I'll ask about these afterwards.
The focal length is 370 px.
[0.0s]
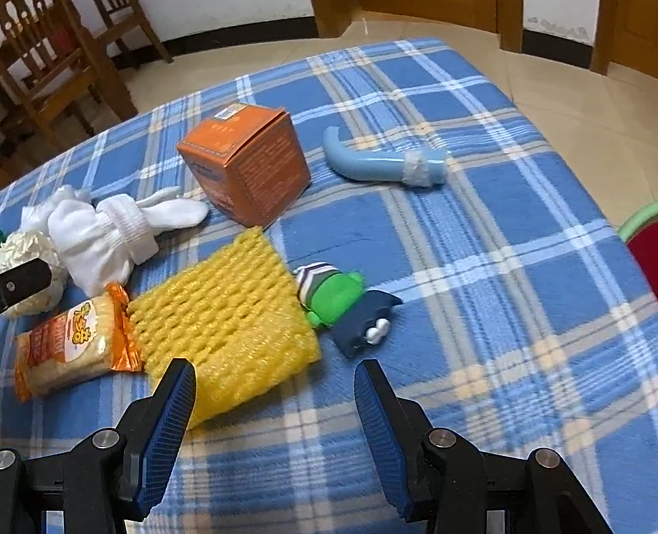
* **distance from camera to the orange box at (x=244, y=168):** 160 millimeters.
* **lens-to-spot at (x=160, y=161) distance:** 252 millimeters.
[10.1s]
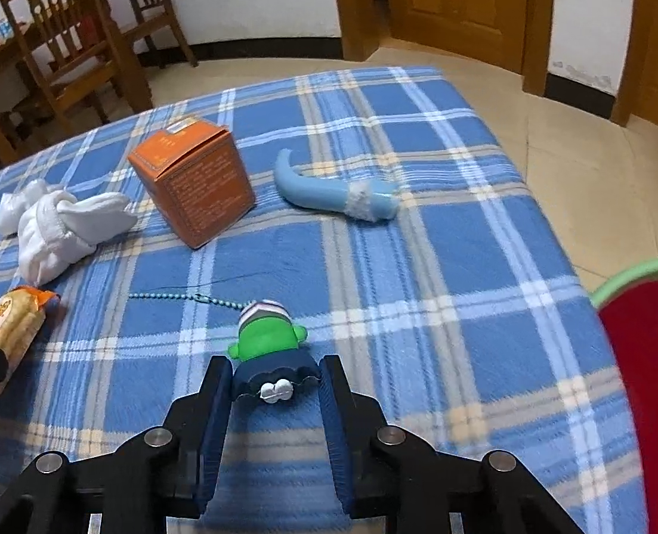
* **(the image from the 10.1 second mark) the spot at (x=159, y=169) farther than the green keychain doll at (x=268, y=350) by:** 30 millimeters.
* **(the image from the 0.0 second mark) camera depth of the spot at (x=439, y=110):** 226 millimeters.
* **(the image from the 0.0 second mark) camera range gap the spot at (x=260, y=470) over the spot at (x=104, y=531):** 82 millimeters.
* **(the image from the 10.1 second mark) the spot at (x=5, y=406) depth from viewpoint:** 130 millimeters.
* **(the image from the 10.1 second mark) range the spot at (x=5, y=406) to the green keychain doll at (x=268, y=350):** 161 millimeters.
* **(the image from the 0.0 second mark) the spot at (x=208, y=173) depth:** 167 millimeters.
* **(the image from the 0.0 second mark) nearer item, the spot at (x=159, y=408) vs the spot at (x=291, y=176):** The spot at (x=159, y=408).
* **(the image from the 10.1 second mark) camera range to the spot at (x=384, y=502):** 65 millimeters.
